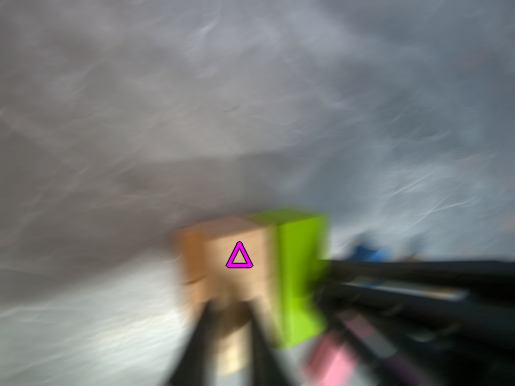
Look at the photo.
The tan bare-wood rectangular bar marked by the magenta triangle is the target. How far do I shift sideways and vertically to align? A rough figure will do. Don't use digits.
Right one centimetre and up two centimetres.
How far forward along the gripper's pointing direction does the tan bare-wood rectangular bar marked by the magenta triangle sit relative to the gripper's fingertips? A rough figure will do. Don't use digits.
One centimetre.
